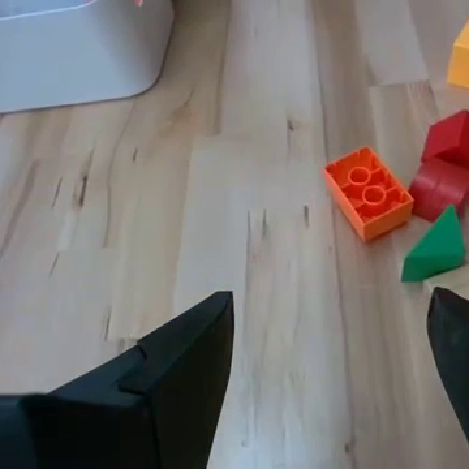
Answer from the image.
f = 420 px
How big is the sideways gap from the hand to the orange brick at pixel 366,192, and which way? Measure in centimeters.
3.3 cm right
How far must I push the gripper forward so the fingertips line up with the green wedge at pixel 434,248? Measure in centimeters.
9.6 cm
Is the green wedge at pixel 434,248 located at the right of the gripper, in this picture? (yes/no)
yes
